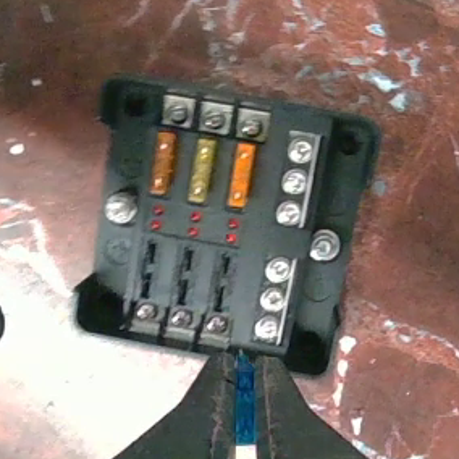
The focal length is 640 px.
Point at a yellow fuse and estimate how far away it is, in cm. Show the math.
Position in the image: (207, 147)
Opposite edges: (196, 203), (209, 138)
Apparent span = sqrt((209 - 196)^2 + (203 - 138)^2) = 66 px
Physical span ≈ 2.0 cm
Depth = focal length * physical span / apparent span = 640 * 2.0 / 66 = 19.4 cm
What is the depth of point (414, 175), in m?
0.223
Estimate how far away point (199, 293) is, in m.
0.209
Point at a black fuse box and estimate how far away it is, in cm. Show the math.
Position in the image: (233, 196)
Opposite edges: (196, 350), (245, 95)
Apparent span = sqrt((245 - 196)^2 + (350 - 95)^2) = 260 px
Physical span ≈ 8.5 cm
Depth = focal length * physical span / apparent span = 640 * 8.5 / 260 = 20.9 cm
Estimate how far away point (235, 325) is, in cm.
21.1
